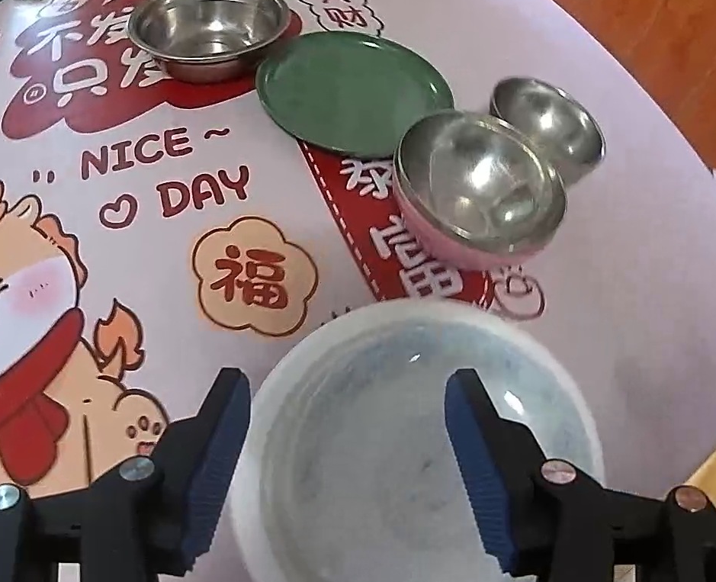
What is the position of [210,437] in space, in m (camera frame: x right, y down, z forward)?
(-0.030, 0.030, 0.089)

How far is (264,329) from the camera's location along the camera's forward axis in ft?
0.944

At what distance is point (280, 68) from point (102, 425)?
32.5 cm

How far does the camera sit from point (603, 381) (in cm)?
31.4

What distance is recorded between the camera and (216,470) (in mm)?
89

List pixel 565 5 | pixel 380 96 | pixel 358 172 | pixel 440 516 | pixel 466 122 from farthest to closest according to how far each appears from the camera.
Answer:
pixel 565 5 > pixel 380 96 > pixel 358 172 > pixel 466 122 > pixel 440 516

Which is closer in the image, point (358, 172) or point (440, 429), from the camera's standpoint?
point (440, 429)

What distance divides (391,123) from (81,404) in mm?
320

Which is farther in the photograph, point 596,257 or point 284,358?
point 596,257

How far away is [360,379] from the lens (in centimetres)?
28.0

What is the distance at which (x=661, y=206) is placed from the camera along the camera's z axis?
424mm

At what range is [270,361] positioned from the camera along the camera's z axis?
278mm

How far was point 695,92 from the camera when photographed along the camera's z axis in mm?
1391

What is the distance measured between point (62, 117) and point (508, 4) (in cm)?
61.3

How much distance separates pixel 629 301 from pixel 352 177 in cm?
25.6

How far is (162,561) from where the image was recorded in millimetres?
64

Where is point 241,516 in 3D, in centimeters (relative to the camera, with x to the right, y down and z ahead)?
(-5.9, 11.7, 21.7)

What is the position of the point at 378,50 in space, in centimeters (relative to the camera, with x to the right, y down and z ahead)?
(2.2, -23.7, 42.2)

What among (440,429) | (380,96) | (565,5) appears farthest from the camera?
(565,5)

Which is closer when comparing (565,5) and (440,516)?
(440,516)

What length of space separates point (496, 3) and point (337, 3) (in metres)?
0.254

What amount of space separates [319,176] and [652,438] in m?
0.333

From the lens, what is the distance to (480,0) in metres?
0.566
